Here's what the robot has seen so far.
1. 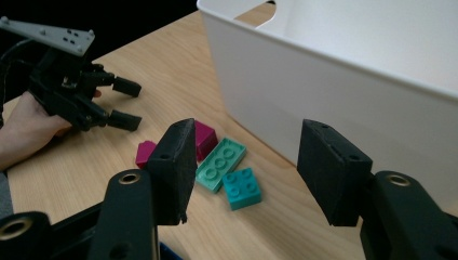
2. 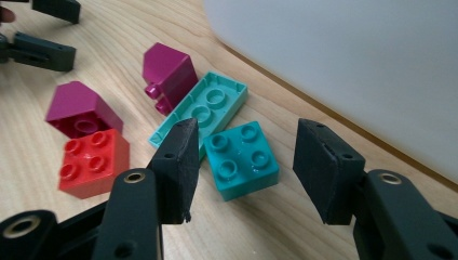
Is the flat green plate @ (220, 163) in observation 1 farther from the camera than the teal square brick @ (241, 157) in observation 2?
Yes
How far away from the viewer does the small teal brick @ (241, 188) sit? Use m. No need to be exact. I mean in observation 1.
0.23
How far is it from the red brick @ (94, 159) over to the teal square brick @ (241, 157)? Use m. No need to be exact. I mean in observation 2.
0.08
